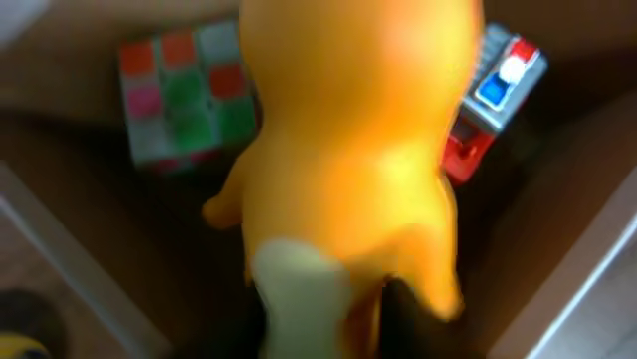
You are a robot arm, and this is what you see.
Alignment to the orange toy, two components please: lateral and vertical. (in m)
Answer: right 0.005 m; up 0.037 m
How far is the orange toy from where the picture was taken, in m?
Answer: 0.073 m
